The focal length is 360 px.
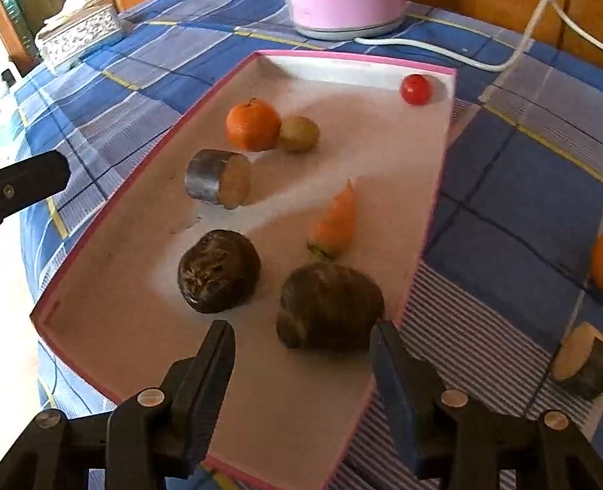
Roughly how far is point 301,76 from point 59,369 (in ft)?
1.034

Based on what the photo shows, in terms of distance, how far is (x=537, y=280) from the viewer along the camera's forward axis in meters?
0.174

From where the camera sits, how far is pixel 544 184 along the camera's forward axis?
0.210m

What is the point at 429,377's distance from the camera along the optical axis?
0.085 metres

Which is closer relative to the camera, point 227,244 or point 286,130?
point 227,244

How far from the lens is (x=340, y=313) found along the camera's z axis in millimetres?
148

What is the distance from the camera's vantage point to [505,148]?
231 millimetres

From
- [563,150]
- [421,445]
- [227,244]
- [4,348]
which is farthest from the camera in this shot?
[4,348]

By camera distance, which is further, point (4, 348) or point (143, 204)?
point (4, 348)

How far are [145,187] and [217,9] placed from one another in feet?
1.583

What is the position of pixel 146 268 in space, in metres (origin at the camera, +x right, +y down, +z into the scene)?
(-0.097, 0.015, 0.211)

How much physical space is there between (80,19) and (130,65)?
8.86 inches

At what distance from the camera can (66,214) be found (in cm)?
25.9

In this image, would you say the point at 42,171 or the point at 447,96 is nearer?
the point at 42,171

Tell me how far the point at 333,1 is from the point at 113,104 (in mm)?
284

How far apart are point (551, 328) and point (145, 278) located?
23.8 cm

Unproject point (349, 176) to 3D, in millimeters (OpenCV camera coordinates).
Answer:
(31, -44, 228)

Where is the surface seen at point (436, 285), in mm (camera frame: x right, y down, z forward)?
(71, 22, 181)

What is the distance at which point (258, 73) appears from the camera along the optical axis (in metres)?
0.315

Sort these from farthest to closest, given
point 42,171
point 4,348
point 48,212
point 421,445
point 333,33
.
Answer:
1. point 4,348
2. point 333,33
3. point 48,212
4. point 42,171
5. point 421,445

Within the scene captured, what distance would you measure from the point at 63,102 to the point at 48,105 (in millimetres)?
41

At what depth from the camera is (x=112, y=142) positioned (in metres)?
0.311

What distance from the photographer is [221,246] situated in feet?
0.588
